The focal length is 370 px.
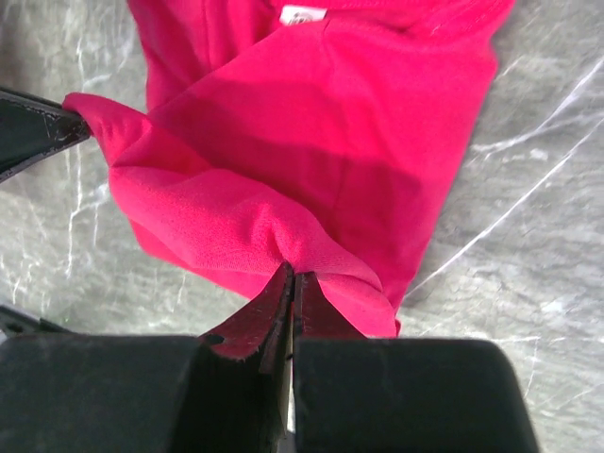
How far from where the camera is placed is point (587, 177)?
0.194 metres

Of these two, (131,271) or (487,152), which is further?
(131,271)

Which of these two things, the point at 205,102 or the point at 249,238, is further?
the point at 205,102

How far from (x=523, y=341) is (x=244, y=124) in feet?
0.792

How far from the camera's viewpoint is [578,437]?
28.9cm

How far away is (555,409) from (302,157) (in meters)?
0.272

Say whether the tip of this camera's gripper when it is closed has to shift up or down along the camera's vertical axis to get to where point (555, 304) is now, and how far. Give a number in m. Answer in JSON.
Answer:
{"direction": "down", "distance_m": 0.033}

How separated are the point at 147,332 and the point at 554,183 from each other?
1.401 feet

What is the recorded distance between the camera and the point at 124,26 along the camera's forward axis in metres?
0.240

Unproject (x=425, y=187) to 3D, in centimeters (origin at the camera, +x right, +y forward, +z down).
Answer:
(6.5, 20.8, -2.1)

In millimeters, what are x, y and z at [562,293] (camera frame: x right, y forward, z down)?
(160, 232, 44)

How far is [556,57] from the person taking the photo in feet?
0.566

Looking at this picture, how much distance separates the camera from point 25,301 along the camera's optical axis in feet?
1.663

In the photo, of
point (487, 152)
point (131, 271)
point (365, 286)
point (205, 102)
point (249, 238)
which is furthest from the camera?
point (131, 271)

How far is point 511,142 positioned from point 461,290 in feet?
0.349

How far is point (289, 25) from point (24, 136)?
136 millimetres

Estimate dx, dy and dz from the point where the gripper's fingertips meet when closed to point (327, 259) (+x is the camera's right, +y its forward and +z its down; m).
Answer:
(0.013, 0.007, -0.004)

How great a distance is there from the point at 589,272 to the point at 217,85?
24.7 cm

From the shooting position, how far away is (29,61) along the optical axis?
0.928 feet

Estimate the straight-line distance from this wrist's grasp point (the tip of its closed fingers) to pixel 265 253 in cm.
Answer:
1.6

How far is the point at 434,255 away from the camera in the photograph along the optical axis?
0.817 ft

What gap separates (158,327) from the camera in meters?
0.420

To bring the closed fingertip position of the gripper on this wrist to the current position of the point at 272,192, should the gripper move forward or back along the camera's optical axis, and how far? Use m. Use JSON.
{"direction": "forward", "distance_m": 0.032}

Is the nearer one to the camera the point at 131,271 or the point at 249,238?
the point at 249,238

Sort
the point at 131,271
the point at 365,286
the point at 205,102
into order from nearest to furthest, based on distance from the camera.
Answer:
1. the point at 365,286
2. the point at 205,102
3. the point at 131,271

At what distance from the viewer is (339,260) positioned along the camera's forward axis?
0.161 m

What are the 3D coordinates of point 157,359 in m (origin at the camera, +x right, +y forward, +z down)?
(-0.014, 0.033, 0.012)
